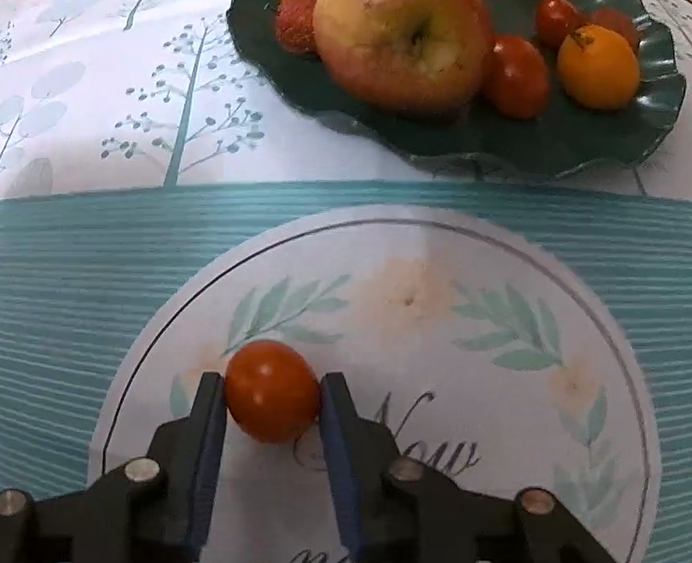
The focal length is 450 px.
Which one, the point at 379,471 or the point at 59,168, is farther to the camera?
the point at 59,168

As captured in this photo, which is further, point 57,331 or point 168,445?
point 57,331

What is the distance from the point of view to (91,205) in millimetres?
172

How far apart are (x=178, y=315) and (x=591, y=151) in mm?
170

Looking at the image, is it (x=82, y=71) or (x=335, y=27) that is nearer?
(x=335, y=27)

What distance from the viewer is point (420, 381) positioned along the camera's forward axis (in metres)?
0.138

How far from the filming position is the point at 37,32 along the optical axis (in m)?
0.245

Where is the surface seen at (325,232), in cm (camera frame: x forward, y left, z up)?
(16.0, 0.7, 1.8)

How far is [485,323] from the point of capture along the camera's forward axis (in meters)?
0.144

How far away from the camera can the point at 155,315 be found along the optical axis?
15.1 cm

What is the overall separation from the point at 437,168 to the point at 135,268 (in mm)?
125

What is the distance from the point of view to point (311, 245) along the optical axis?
0.158 m

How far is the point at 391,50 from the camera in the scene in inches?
5.04

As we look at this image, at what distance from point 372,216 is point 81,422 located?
133 millimetres

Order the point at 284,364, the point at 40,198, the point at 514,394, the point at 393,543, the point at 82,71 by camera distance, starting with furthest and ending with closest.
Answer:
the point at 82,71, the point at 40,198, the point at 514,394, the point at 284,364, the point at 393,543

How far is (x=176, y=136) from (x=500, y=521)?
0.191m

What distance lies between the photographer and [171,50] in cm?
21.0

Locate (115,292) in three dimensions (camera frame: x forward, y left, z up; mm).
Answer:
(155, 89, -5)

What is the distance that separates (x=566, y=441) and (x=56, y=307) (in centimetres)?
19.9

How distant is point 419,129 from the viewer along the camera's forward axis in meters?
0.152

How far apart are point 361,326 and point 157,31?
0.216m

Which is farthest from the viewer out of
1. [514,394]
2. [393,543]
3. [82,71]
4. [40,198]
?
[82,71]

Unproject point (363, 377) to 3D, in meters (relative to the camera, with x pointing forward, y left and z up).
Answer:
(0.140, -0.006, -0.031)
